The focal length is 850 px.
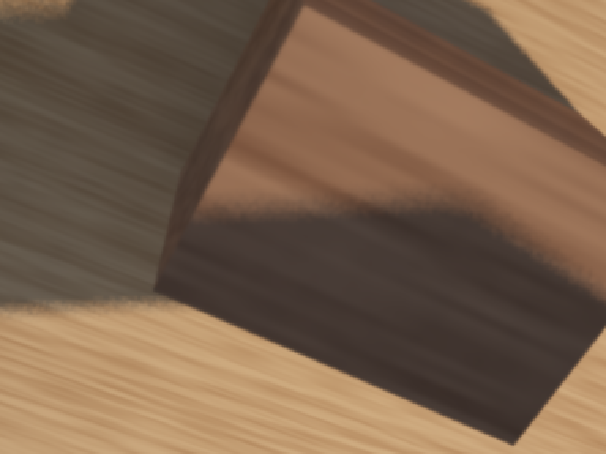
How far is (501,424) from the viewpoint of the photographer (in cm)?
13.0

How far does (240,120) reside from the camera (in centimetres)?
11.0

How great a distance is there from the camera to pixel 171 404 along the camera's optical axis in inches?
7.08

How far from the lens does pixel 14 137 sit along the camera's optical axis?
0.153 m

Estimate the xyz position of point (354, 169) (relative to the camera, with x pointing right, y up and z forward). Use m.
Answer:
(0.007, 0.008, 0.111)

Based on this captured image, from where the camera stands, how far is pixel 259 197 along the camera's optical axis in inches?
4.41

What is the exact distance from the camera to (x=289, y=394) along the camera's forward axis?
0.591 feet

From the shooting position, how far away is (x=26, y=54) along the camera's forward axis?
0.147m

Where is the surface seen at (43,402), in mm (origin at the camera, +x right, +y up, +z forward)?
(-54, -37, 178)

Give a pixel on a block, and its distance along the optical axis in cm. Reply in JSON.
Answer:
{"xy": [407, 212], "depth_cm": 11.4}

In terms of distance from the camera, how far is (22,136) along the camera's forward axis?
6.03 inches
